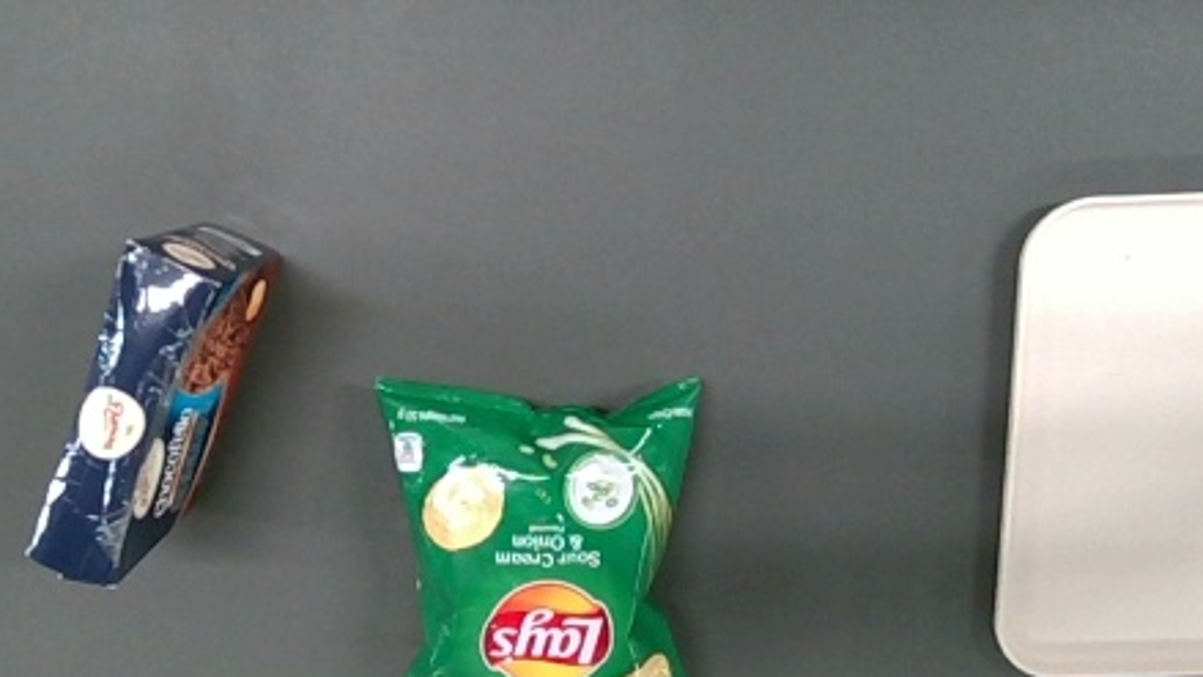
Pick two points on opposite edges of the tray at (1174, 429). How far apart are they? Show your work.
Actual size ≈ 26.1 cm
Endpoints: (1174, 195), (1174, 675)
Apparent size = 675 - 195 = 480 px
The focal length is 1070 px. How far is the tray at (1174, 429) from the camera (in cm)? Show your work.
Depth = focal length * actual size / apparent size = 1070 * 26.1 / 480 = 58.2 cm
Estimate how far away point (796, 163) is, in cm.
52.9
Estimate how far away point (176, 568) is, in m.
0.580
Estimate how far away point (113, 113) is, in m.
0.526
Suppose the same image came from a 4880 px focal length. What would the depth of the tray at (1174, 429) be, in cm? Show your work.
Depth = focal length * actual size / apparent size = 4880 * 26.1 / 480 = 265.4 cm
